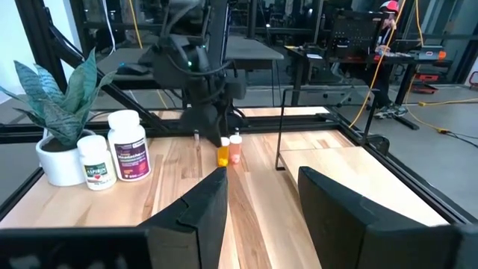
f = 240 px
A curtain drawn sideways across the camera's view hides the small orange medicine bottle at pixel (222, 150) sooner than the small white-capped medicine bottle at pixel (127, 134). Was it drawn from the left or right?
Right.
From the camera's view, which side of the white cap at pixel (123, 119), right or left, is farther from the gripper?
Left.
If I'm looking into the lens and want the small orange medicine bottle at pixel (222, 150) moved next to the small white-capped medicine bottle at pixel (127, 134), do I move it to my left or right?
Right.
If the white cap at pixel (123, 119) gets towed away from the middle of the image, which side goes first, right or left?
Left.
